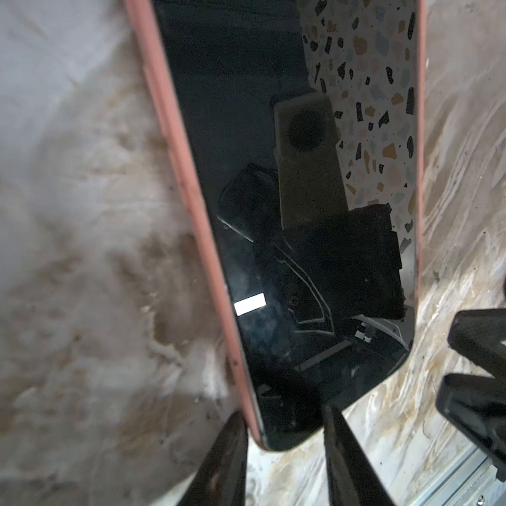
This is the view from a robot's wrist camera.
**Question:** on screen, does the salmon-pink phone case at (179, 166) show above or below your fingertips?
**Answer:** Above.

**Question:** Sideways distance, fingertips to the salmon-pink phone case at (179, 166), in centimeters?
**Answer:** Left: 2.2cm.

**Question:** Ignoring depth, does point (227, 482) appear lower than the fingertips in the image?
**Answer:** Yes.

